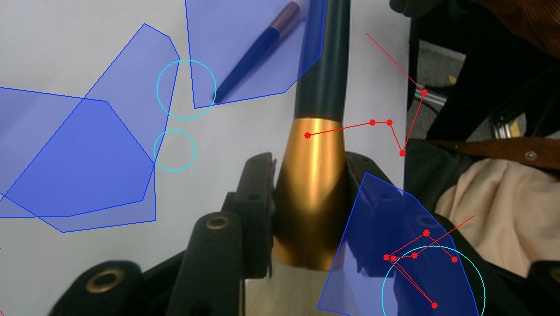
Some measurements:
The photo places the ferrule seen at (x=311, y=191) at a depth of 8 cm.
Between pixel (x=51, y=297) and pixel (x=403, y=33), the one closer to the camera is pixel (x=51, y=297).
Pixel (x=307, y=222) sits 8 cm from the camera.
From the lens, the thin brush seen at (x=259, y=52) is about 26 cm away.
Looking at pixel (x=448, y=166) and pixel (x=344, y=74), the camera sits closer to pixel (x=344, y=74).
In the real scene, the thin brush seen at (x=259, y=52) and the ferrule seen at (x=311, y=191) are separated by 22 cm, point to point.
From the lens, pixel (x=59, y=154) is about 19 cm away.
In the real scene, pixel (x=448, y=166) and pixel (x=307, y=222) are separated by 32 cm, point to point.
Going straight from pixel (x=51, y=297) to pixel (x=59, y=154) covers 9 cm.
